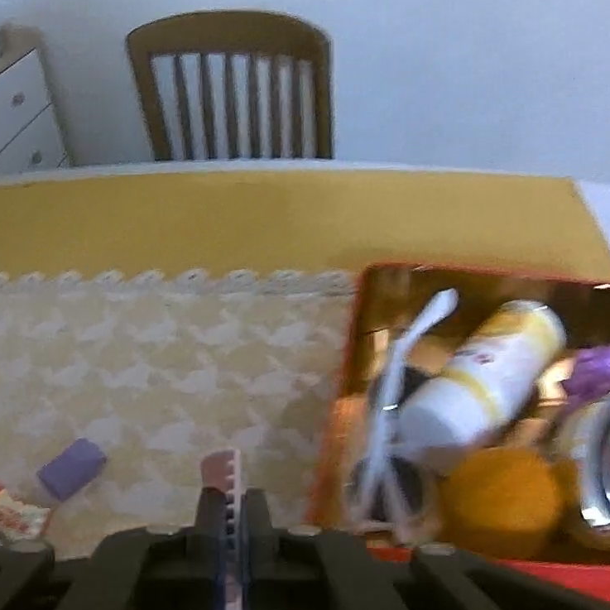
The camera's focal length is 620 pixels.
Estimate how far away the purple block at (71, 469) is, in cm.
35.4
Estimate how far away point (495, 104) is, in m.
1.10
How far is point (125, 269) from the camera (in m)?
0.48
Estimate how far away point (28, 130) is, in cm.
115.2
